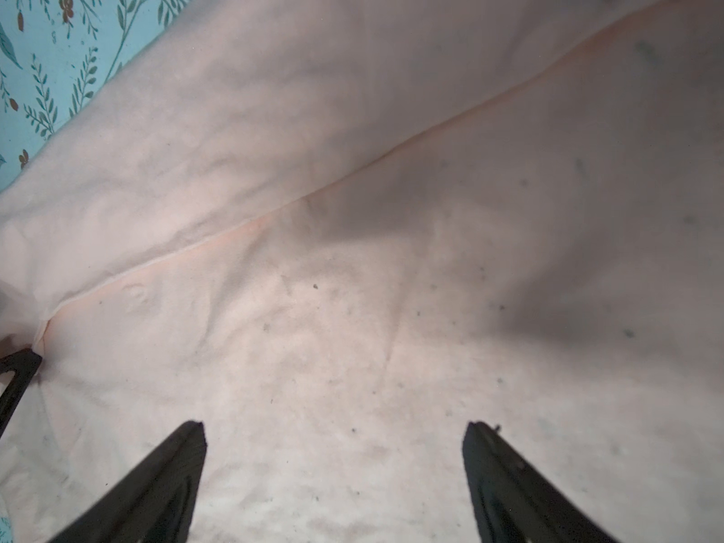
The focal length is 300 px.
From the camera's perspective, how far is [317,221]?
0.449ft

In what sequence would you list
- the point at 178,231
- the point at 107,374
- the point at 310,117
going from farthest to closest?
the point at 107,374, the point at 178,231, the point at 310,117

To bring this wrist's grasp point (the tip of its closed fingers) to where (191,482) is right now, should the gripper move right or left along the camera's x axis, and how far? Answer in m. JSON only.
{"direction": "left", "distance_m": 0.037}

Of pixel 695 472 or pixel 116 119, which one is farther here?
pixel 116 119

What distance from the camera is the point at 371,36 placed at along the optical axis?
0.375 feet

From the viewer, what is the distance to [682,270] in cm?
10.4

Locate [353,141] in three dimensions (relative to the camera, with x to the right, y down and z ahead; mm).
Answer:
(-4, -50, 125)

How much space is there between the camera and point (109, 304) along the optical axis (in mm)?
195

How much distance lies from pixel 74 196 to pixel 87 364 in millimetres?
130

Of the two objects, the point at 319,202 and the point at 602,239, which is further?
the point at 319,202

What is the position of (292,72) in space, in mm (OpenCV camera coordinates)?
(-30, -79, 126)

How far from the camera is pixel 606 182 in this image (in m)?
0.104

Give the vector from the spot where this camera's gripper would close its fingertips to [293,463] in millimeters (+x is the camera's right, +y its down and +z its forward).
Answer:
(-29, 53, 77)

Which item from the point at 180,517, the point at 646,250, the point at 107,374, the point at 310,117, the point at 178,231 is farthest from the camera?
the point at 107,374

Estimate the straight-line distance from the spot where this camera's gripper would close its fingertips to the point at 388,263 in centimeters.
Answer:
6.6

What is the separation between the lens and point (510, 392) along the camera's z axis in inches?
5.04

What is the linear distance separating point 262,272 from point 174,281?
0.063m

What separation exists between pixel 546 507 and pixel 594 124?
101 mm

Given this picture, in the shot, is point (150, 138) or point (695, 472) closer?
point (695, 472)

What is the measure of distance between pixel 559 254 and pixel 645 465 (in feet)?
0.253

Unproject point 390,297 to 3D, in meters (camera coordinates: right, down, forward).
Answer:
(0.012, 0.010, 0.134)

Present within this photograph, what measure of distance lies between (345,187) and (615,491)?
0.491 feet

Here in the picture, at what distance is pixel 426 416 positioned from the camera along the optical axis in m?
0.141

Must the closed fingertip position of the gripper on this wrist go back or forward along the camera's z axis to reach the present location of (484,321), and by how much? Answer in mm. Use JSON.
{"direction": "forward", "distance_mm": 30}

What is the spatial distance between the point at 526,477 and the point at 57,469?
1.353ft

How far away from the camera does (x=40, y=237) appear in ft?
0.570

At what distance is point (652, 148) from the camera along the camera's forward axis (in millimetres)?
100
